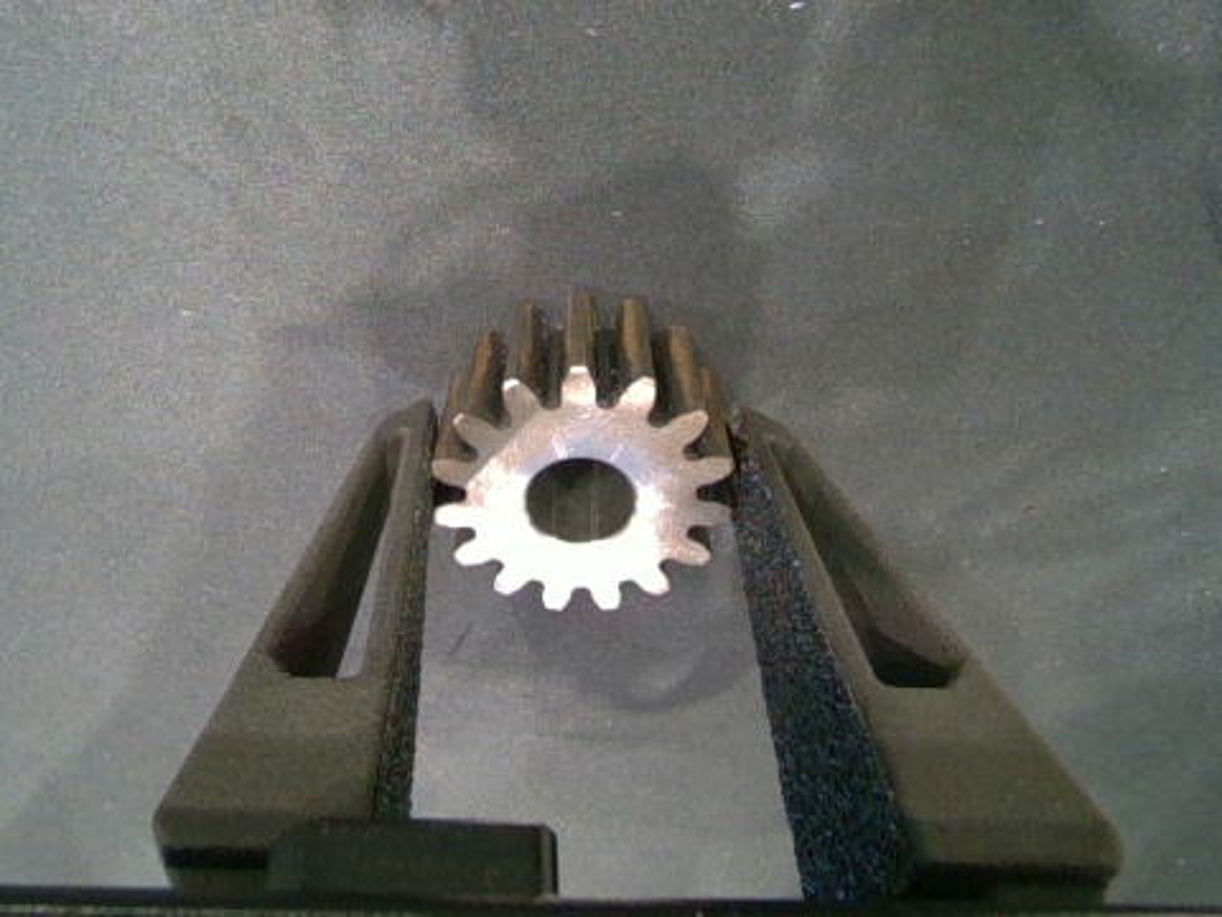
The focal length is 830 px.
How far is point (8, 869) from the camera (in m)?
0.229
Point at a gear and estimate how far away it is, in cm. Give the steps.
Position in the image: (602, 416)
Opposite edges: (436, 450), (729, 450)
Size in the image = 729 − 436 = 293 px
Physical size ≈ 4.0 cm
Depth = focal length × physical size ÷ size in the image = 830 × 4.0 ÷ 293 = 11.3 cm
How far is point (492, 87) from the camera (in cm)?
10.3
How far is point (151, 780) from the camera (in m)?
0.199
